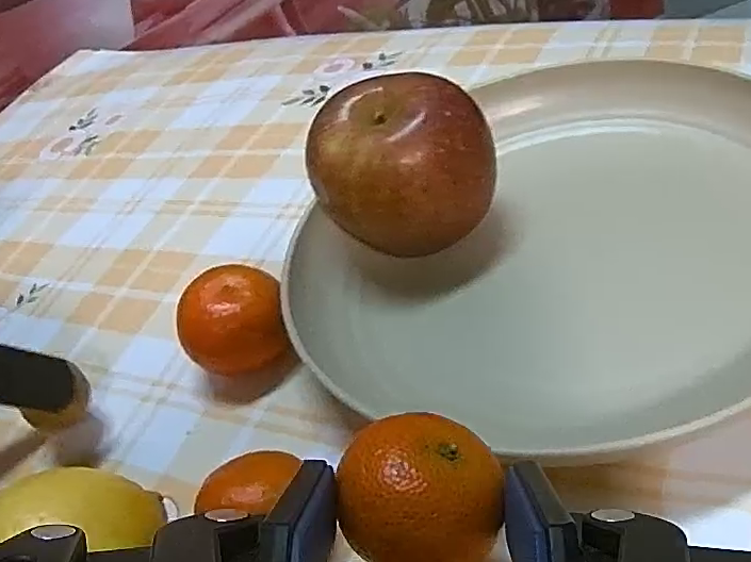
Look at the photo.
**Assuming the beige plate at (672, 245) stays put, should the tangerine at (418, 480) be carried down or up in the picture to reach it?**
up

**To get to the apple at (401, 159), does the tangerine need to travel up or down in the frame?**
up

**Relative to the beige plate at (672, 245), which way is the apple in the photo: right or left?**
left

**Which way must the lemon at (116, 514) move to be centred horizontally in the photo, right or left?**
right

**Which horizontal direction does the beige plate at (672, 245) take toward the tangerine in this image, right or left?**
left

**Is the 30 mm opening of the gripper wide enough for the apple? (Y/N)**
N

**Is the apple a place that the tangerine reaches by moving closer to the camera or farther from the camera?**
farther

